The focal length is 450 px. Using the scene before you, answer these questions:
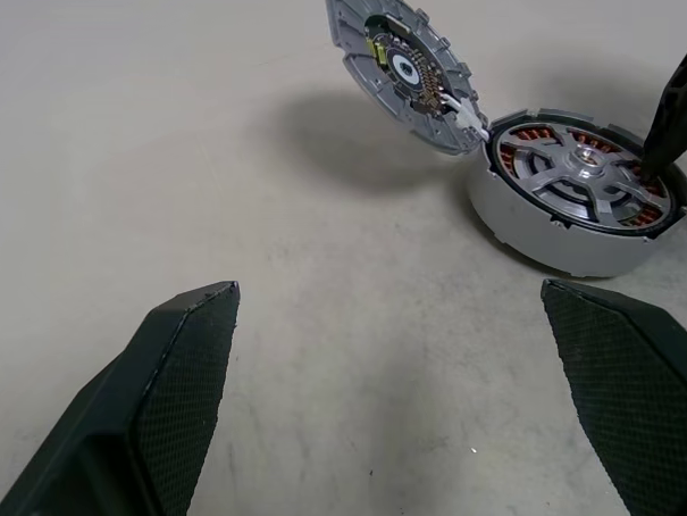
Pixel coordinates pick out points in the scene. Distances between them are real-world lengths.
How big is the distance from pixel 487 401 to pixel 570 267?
0.248ft

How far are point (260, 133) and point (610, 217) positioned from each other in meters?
0.17

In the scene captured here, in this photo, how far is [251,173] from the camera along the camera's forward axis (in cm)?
21.2

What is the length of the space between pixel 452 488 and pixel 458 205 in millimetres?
127

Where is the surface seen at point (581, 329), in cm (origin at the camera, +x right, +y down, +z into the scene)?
(4.7, 1.4, 8.7)

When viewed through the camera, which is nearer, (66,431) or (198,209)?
(66,431)

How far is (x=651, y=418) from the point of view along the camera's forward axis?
67 millimetres

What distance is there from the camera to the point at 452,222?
0.676 feet

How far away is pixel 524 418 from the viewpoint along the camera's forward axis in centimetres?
14.7

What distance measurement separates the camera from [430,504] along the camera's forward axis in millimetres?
127

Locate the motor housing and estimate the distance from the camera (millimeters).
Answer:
[401, 65], 198 millimeters

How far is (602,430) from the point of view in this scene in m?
0.08

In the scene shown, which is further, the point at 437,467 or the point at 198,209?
the point at 198,209

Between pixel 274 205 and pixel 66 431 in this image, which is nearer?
pixel 66 431

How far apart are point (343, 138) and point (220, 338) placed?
6.67 inches

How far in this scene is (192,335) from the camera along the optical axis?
7.5 centimetres

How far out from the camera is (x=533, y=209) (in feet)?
0.59

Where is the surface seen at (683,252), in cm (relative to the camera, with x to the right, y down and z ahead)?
(16.3, -0.2, 21.2)
